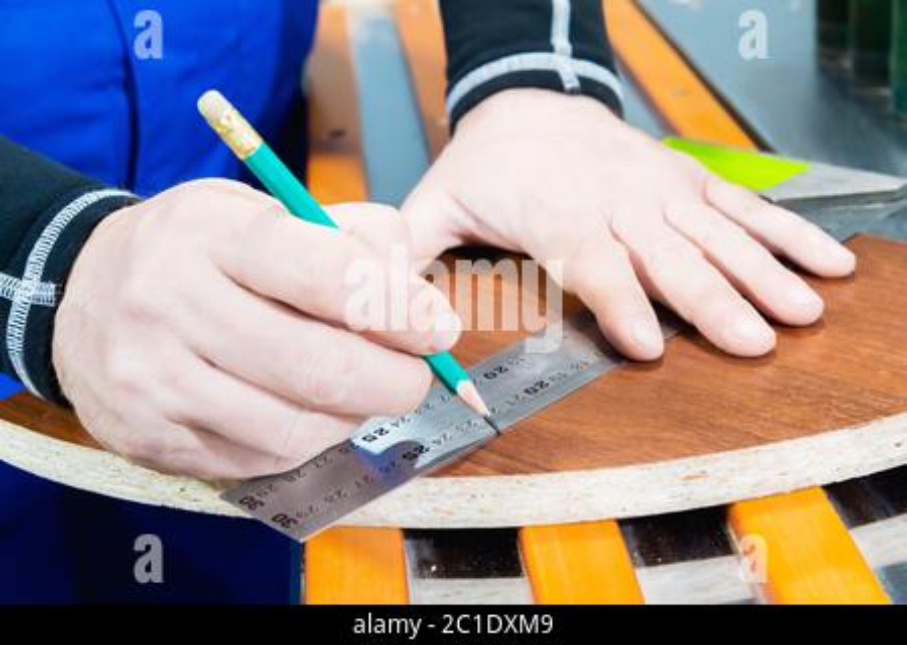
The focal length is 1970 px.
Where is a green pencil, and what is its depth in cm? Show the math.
Pixel: (311, 212)
Endpoints: (202, 95), (492, 426)
Size in the image = sqrt((492 - 202)**2 + (426 - 95)**2) = 440 px
Actual size ~ 12.4 cm
Distance from the camera = focal length * actual size / size in the image = 1970 * 12.4 / 440 = 55.5 cm
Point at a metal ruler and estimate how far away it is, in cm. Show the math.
Pixel: (434, 430)
Endpoints: (261, 519), (664, 313)
Size in the image = sqrt((664 - 261)**2 + (519 - 313)**2) = 453 px
Actual size ~ 14.1 cm
Distance from the camera = focal length * actual size / size in the image = 1970 * 14.1 / 453 = 61.3 cm
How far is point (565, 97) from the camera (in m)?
0.786
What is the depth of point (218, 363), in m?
0.557
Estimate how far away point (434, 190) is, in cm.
75.3
